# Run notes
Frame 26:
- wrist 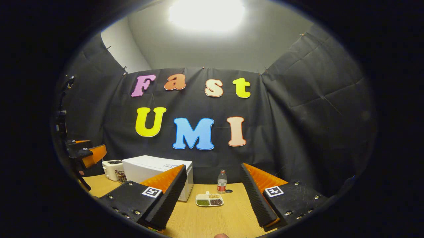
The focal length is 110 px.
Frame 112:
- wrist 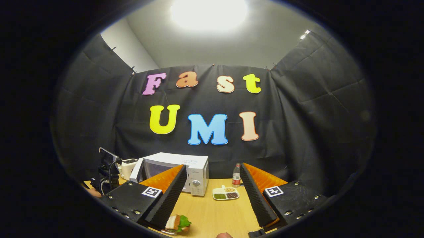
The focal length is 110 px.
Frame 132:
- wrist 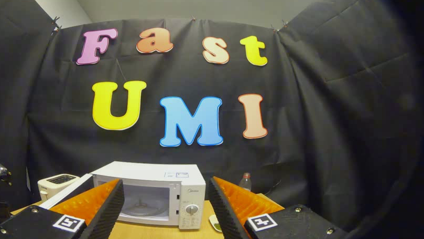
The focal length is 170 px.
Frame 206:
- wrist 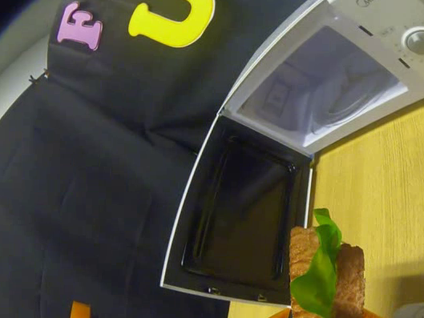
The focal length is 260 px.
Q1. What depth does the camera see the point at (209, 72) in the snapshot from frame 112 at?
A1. The point at (209, 72) in the snapshot from frame 112 sits about 106.0 centimeters away.

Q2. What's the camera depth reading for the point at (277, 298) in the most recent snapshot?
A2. Around 32.4 centimeters.

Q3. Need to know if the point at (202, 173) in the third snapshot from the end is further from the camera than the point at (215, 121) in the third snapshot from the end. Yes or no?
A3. No

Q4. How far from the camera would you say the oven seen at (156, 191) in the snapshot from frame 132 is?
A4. It's about 57.2 centimeters away.

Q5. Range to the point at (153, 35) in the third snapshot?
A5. 93.4 centimeters from the camera.

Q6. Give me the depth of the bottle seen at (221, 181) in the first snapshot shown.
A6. Roughly 57.1 centimeters from the viewpoint.

